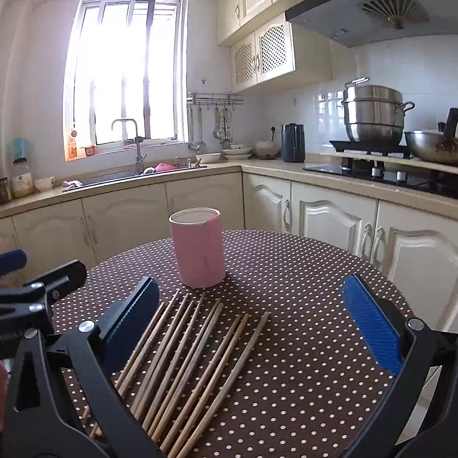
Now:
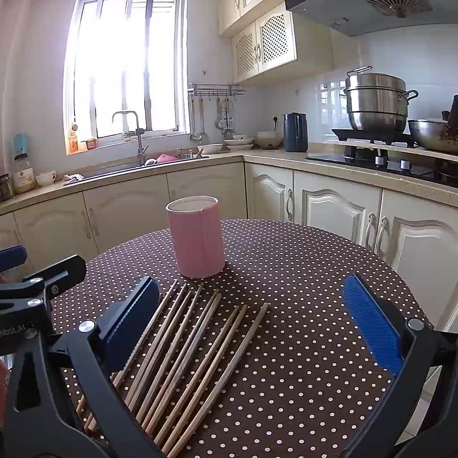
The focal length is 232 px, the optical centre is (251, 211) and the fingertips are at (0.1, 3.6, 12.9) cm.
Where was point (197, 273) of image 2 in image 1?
[199, 283]
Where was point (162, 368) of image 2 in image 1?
[168, 375]
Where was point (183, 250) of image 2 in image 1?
[185, 261]
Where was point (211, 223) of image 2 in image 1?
[213, 234]
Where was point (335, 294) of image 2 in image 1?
[333, 303]
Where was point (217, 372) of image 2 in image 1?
[221, 378]
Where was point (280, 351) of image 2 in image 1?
[281, 357]
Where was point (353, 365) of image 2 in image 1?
[351, 370]
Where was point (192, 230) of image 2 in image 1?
[194, 241]
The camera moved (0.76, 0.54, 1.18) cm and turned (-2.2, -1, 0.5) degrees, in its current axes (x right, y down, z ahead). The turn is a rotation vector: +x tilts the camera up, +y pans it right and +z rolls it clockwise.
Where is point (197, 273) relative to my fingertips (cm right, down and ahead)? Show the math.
Same point in image 1: (199, 283)
Lens distortion: small
Corrected for the turn = (199, 283) rotated by (2.2, 1, -0.5) degrees = (204, 274)
Parallax in x = 204 - 197 = 7 px, too small to triangulate
Estimated depth ~ 34.3 cm
Right of the camera ~ -8.4 cm
Down from the camera ~ 9.6 cm
Offset = (right, down, depth) - fingertips = (-8.4, 9.6, 34.3) - (0.1, 3.6, 12.9) = (-8.5, 6.0, 21.4) cm
Between the fingers? no
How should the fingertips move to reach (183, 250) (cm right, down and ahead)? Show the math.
Same point in image 1: (185, 261)
Lens distortion: small
Corrected for the turn = (185, 261) rotated by (2.2, 1, -0.5) degrees = (190, 252)
Parallax in x = 190 - 183 = 7 px, too small to triangulate
Estimated depth ~ 33.4 cm
Right of the camera ~ -10.3 cm
Down from the camera ~ 5.9 cm
Offset = (right, down, depth) - fingertips = (-10.3, 5.9, 33.4) - (0.1, 3.6, 12.9) = (-10.4, 2.3, 20.5) cm
Between the fingers? no
